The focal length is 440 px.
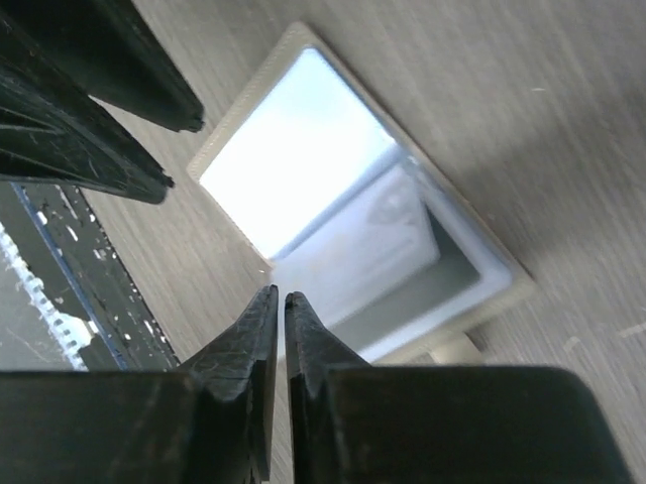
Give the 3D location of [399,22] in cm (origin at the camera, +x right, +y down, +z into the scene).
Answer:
(3.1, -9.1, 18.5)

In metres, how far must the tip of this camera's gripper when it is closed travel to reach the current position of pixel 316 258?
0.075

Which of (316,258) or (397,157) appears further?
(316,258)

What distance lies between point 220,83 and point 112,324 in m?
0.212

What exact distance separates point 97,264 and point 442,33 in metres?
0.273

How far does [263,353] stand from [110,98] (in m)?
0.112

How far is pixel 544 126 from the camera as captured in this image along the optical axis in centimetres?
17.7

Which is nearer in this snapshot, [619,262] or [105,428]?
[105,428]

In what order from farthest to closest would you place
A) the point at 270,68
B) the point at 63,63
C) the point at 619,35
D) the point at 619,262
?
the point at 270,68 > the point at 619,262 > the point at 619,35 > the point at 63,63

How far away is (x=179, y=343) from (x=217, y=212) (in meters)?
0.112

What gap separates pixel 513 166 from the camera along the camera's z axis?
18.6 cm

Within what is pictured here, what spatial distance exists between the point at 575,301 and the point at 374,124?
115 mm

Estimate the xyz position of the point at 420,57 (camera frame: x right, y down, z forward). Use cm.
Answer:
(4.0, -7.7, 18.7)

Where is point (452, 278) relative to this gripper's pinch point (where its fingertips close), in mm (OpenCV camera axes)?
(70, -4, 43)

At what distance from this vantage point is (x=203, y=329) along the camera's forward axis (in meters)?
0.291

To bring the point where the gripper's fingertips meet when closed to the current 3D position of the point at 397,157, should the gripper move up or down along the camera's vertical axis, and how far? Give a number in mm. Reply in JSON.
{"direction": "up", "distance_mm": 57}

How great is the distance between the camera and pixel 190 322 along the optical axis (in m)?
0.294

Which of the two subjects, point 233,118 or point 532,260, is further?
point 233,118

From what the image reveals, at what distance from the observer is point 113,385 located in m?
0.033

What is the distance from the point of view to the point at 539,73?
0.565 ft

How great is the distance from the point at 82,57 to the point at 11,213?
0.870 ft

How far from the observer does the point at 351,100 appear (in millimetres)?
192

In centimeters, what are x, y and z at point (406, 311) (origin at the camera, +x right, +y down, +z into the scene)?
(3.8, 3.2, 20.4)

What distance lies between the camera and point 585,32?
0.163 m

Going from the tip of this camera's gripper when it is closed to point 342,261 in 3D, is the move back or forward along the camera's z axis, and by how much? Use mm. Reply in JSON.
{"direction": "forward", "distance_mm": 66}

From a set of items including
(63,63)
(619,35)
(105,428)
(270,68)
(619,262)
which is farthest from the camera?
(270,68)

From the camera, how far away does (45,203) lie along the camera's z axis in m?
0.315
